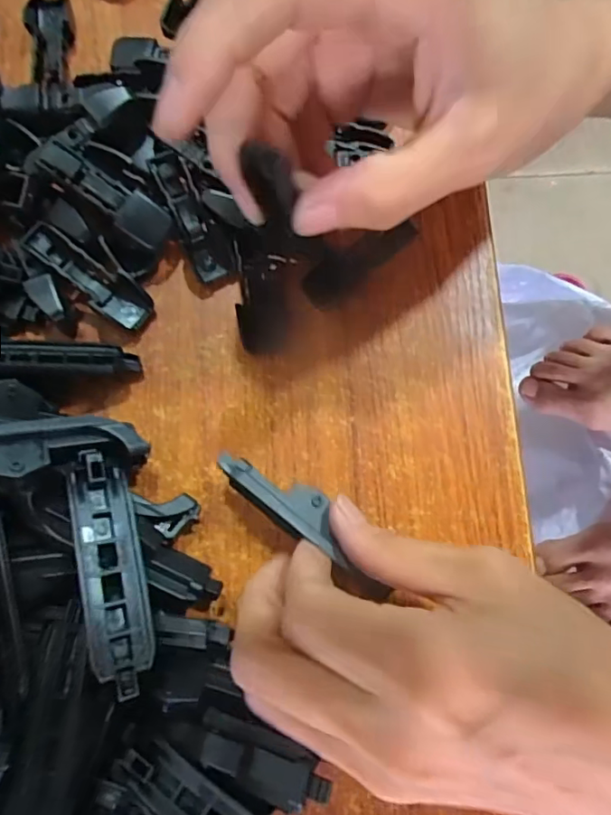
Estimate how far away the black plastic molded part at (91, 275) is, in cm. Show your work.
Edge pixels: (35, 225), (146, 324)
True size ≈ 5.8 cm
Apparent size = sqrt((146 - 35)^2 + (324 - 225)^2) = 149 px
Focal length ≈ 540 px
Distance = focal length * true size / apparent size = 540 * 5.8 / 149 = 21.0 cm
